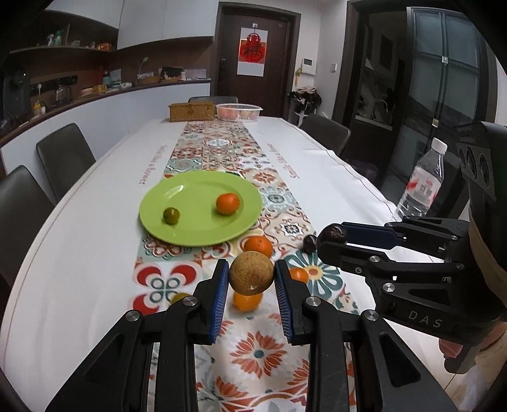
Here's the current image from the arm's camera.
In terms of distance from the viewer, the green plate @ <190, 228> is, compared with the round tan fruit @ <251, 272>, farther.
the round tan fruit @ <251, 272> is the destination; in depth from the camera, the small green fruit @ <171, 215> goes closer
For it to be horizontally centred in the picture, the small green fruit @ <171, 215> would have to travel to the right.
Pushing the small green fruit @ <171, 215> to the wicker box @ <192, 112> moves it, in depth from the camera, farther
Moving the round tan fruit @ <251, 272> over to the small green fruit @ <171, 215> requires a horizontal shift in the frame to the left.
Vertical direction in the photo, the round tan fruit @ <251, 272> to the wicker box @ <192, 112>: up.
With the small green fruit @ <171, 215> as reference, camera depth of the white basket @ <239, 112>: farther.
